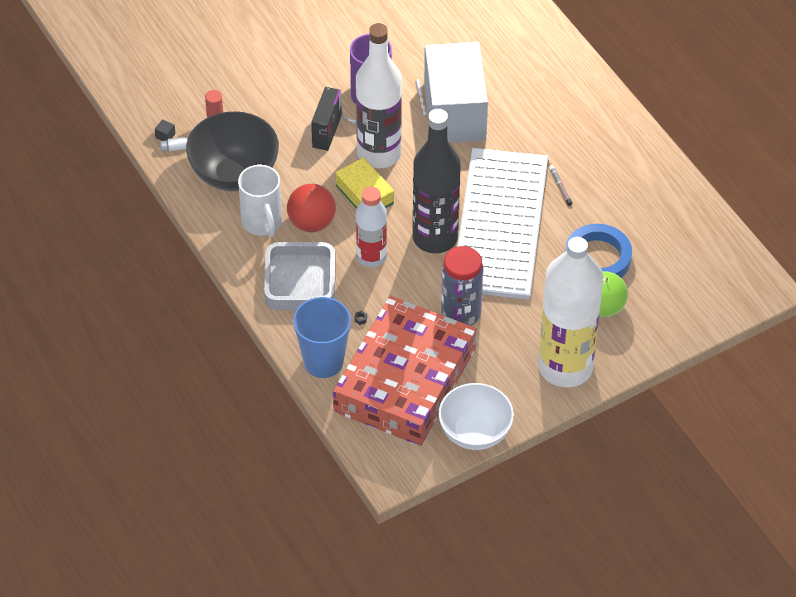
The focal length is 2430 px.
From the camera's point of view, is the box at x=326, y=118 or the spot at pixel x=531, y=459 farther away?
The spot at pixel x=531, y=459.
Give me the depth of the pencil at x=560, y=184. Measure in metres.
4.10 m.
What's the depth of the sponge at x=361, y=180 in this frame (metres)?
4.07 m.
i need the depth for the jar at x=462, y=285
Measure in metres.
3.84 m.
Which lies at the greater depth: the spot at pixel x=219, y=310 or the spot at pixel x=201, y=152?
The spot at pixel x=219, y=310.
